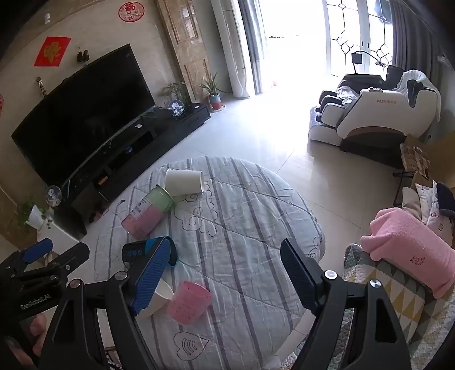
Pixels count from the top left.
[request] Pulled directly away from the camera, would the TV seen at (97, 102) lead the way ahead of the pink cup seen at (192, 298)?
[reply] yes
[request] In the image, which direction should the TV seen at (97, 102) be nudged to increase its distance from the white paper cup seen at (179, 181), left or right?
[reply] left
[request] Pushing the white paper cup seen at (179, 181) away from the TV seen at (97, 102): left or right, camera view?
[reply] right
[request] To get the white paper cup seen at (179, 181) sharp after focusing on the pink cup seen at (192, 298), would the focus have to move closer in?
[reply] no
